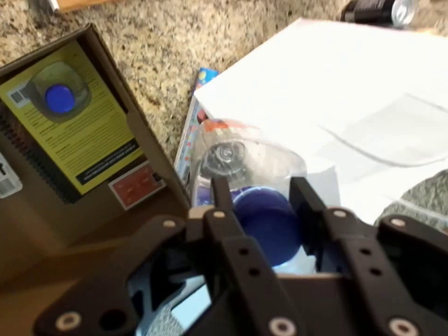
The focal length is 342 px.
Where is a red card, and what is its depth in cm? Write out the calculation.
Position in the image: (137, 184)
Endpoints: (128, 171), (145, 199)
Span in the image = √((145 - 128)² + (199 - 171)²) = 33 px
Actual span ≈ 6.4 cm
Depth = focal length · actual span / span in the image = 342 · 6.4 / 33 = 66.3 cm
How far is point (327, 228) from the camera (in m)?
0.120
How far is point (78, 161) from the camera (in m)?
0.570
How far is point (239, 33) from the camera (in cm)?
64.5
